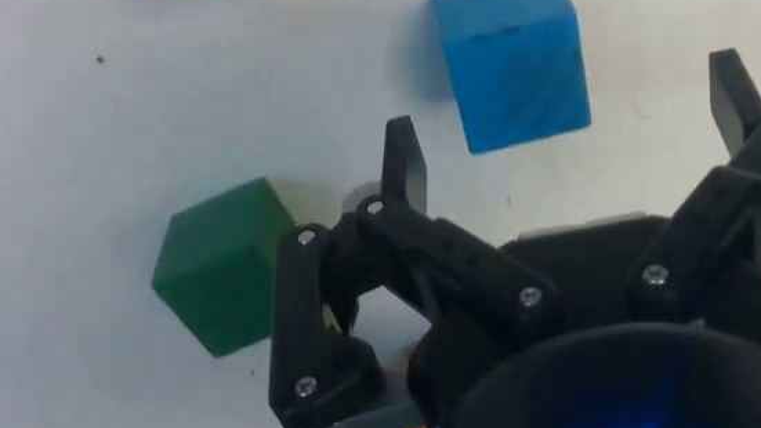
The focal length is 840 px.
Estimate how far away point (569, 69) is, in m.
0.304
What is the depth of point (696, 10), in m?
0.353
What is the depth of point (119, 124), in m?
0.362
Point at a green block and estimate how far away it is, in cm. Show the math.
Position in the image: (213, 274)
Opposite edges: (202, 343), (238, 188)
Apparent size = √((238 − 202)² + (343 − 188)²) = 159 px
Actual size ≈ 7.0 cm
Depth = focal length × actual size ÷ apparent size = 840 × 7.0 ÷ 159 = 37.0 cm
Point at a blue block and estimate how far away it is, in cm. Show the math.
Position in the image: (507, 28)
Opposite edges: (448, 74), (579, 42)
Apparent size = √((579 − 448)² + (74 − 42)²) = 135 px
Actual size ≈ 4.7 cm
Depth = focal length × actual size ÷ apparent size = 840 × 4.7 ÷ 135 = 29.2 cm
